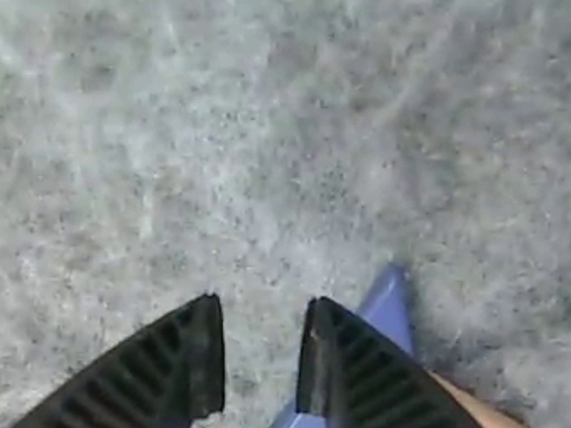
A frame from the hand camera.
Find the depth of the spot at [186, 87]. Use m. 0.142
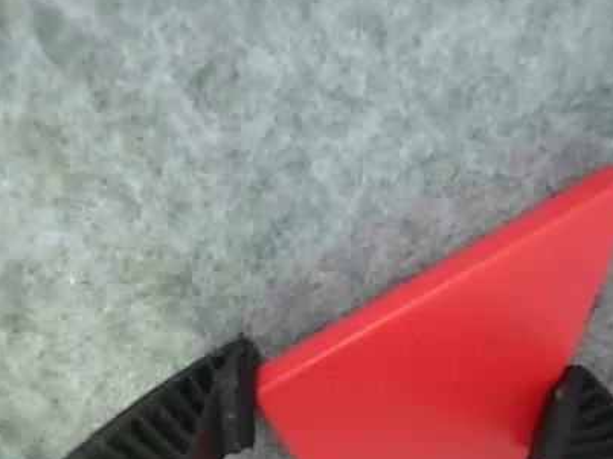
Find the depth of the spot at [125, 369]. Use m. 0.122
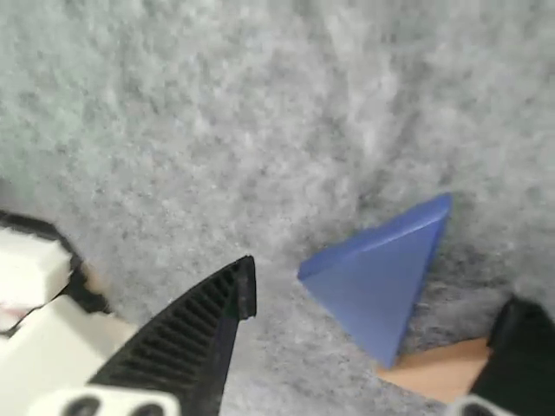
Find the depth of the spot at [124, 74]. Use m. 0.115
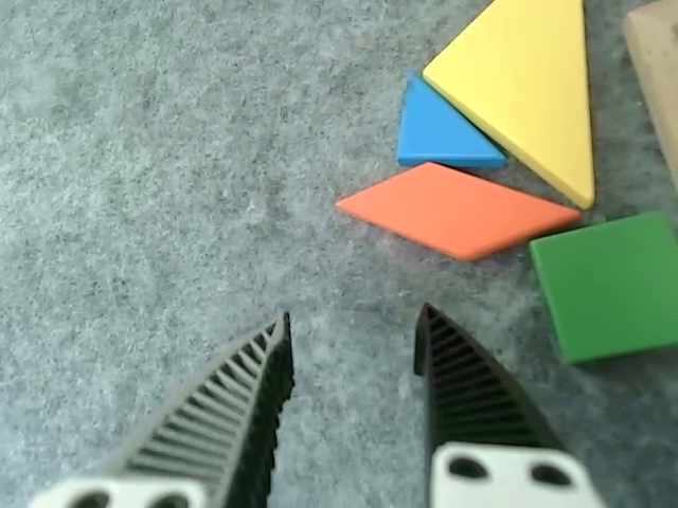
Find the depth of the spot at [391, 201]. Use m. 0.145
